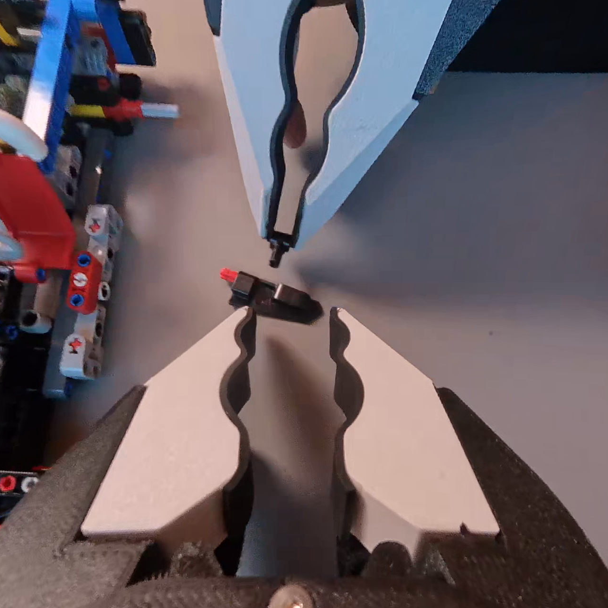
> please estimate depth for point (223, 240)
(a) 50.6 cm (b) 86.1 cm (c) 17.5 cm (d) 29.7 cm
c
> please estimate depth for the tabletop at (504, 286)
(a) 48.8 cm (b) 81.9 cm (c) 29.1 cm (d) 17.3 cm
d
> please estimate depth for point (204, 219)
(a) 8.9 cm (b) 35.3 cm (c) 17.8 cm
c
